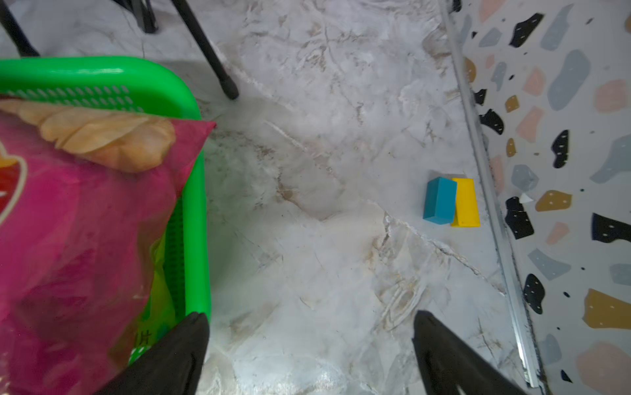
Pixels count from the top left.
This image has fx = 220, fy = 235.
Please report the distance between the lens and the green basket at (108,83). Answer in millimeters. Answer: 194 mm.
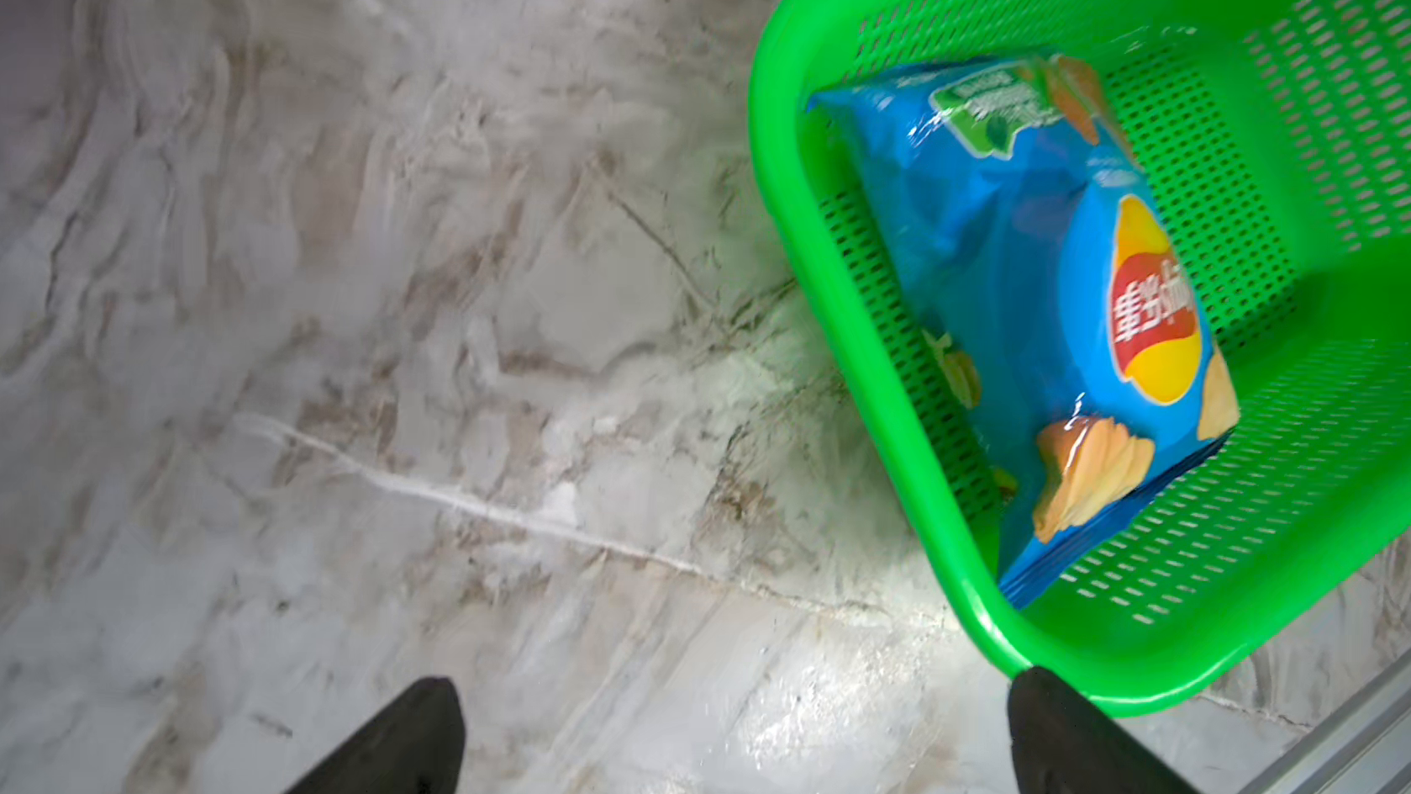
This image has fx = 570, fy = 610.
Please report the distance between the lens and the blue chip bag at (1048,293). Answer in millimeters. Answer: 203 mm.
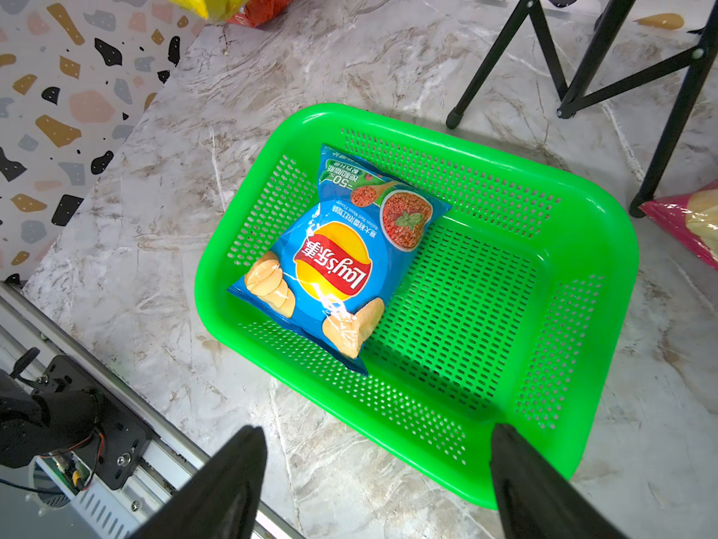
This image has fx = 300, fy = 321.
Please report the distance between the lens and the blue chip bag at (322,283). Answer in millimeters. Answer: 303 mm.
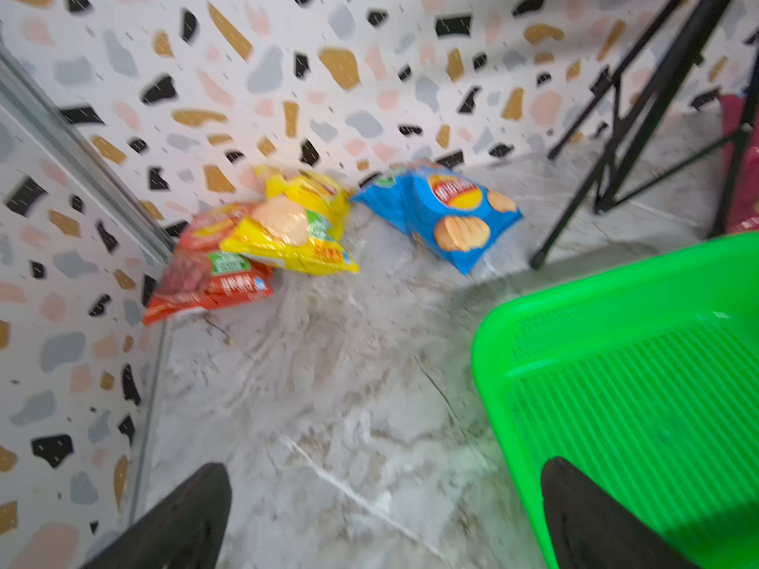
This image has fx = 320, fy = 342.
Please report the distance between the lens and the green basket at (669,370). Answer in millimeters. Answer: 350 mm.
